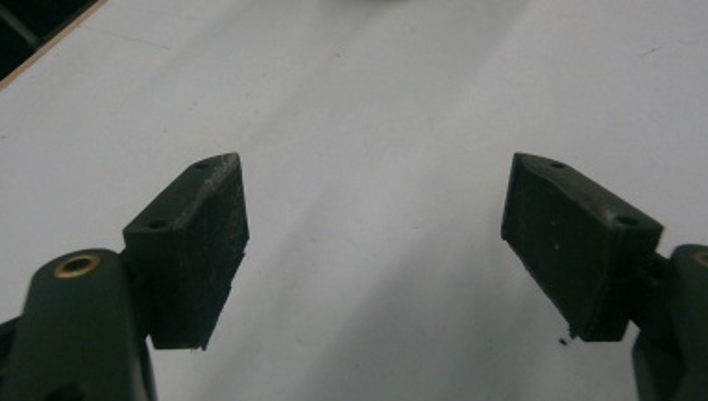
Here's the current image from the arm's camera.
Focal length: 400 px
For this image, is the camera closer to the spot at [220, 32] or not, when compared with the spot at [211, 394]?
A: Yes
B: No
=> B
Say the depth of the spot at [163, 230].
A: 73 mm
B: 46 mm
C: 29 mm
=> A
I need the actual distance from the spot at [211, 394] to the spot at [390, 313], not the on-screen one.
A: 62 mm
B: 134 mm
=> A
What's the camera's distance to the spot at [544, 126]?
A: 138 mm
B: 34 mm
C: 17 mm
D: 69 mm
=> A
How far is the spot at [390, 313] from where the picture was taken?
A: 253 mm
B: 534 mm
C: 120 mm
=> C
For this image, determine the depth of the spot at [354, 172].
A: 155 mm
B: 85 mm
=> A
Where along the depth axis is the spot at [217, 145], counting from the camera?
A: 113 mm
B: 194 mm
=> B
